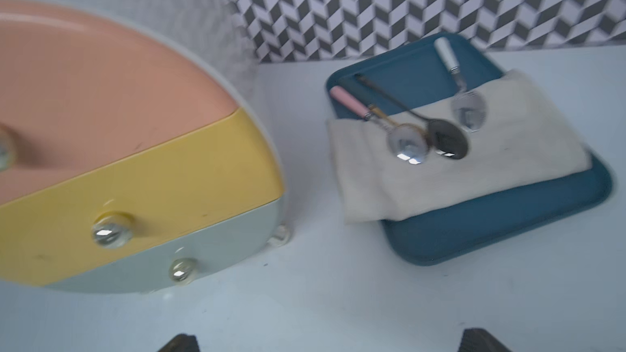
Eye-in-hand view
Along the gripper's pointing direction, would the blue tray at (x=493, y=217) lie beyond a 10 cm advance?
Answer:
yes
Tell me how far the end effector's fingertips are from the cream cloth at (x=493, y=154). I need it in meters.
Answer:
0.29 m
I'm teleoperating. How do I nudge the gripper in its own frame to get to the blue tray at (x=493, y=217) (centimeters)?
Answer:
right by 17 cm / down by 6 cm / forward by 16 cm
